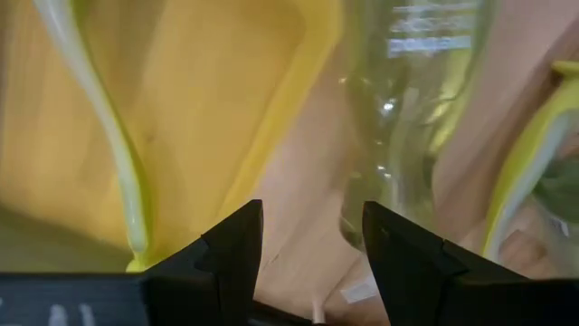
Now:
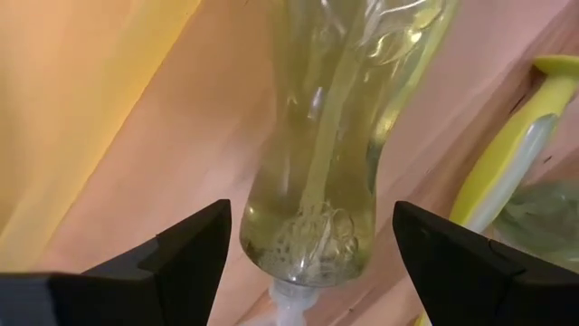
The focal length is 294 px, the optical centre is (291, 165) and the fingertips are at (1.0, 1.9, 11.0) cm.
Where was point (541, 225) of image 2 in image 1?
[573, 195]
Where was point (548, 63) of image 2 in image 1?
[566, 67]
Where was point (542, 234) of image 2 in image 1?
[573, 203]
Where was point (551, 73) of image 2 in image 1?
[567, 76]
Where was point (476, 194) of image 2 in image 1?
[511, 178]
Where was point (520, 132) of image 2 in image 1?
[544, 126]
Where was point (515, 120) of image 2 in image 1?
[539, 115]
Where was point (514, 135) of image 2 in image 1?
[539, 128]
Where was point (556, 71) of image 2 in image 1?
[571, 75]
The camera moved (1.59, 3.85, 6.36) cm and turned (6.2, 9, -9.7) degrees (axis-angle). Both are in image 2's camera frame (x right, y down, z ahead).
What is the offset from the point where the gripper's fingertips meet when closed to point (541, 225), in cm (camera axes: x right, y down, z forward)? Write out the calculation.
In image 1: (573, 195)
Lens distortion: small
Without the rotation = (573, 195) rotated by (-6.2, -9, 9.7) degrees = (490, 261)
Shift in x = 490 - 541 = -51 px
Pixels from centre = 490 - 291 = 199 px
Depth = (focal length * move right - pixels from centre * move ahead) / shift = (294 * 1.59 - 199 * 6.36) / (-51) = (467.46 - 1265.64) / (-51) = -798.18 / (-51) = 15.7 cm
Right of the camera ≈ 13.6 cm
Down from the camera ≈ 3.3 cm
From the fingertips = (right, down, depth) - fingertips = (13.6, 3.3, 15.7) - (1.0, 1.9, 11.0) = (12.6, 1.4, 4.7) cm
Between the fingers? no
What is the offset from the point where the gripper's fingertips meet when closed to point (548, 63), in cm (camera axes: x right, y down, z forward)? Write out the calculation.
In image 1: (566, 67)
Lens distortion: small
Without the rotation = (566, 67) rotated by (-6.2, -9, 9.7) degrees = (494, 148)
Shift in y = 148 - 63 = 85 px
Pixels from centre = 148 - 165 = -17 px
Depth = (focal length * move down - pixels from centre * move ahead) / shift = (294 * 3.85 - (-17) * 6.36) / 85 = (1131.9 - (-108.12)) / 85 = 1240.02 / 85 = 14.6 cm
Right of the camera ≈ 13.0 cm
Down from the camera ≈ -5.1 cm
From the fingertips = (right, down, depth) - fingertips = (13.0, -5.1, 14.6) - (1.0, 1.9, 11.0) = (12.0, -7.0, 3.6) cm
Between the fingers? no
